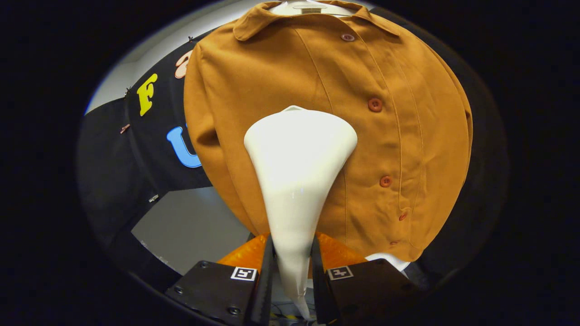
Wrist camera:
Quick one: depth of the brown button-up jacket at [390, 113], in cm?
roughly 12.1 centimeters

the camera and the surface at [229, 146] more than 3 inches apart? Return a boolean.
true

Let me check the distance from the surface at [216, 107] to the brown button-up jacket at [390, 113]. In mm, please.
roughly 196 millimeters

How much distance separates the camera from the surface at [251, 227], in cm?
roughly 20.7 centimeters

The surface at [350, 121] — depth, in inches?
roughly 5.3 inches

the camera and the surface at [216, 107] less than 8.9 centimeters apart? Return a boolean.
false

